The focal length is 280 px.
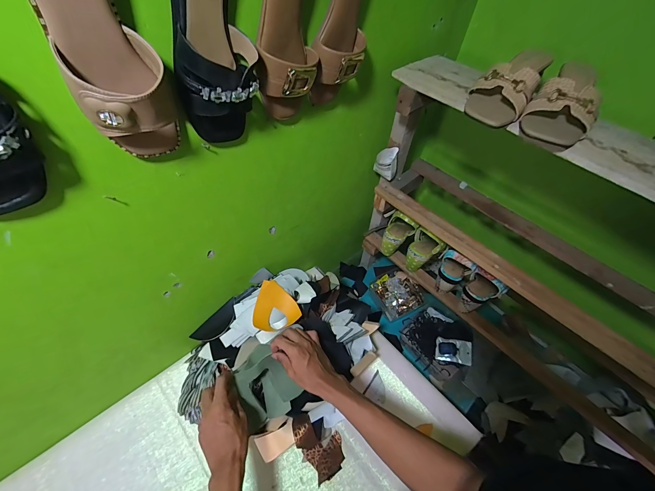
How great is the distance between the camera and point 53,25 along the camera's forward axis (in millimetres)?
242

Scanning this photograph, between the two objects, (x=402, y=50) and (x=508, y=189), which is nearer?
(x=402, y=50)

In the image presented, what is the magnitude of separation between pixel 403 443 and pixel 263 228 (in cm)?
47.8

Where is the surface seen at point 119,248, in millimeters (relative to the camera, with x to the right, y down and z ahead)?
(-321, 5, 439)

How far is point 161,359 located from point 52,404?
0.20 metres

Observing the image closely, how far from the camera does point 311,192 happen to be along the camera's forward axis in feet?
2.24

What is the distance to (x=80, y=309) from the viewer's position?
0.45 m

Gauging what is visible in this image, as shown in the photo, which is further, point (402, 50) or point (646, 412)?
point (646, 412)

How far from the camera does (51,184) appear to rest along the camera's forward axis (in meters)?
0.33

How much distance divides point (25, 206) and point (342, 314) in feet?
1.88

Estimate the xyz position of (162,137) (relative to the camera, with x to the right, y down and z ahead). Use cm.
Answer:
(-21.0, -13.7, 36.2)

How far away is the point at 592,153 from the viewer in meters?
0.41

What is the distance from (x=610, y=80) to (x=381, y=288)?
2.411 feet

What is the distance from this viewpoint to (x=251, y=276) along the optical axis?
0.73 meters

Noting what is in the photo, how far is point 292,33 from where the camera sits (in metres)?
0.39

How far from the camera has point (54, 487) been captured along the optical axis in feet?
1.90

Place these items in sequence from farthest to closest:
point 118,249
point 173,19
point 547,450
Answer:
point 547,450 → point 118,249 → point 173,19

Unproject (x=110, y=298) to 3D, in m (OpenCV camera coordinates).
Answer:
(-0.369, 0.091, 0.482)

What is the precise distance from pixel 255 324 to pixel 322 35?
1.805ft

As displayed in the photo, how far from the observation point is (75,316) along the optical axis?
0.45 m

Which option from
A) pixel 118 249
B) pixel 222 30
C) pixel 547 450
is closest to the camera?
pixel 222 30

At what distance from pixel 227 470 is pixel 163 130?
18.84 inches

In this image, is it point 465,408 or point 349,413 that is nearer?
point 349,413
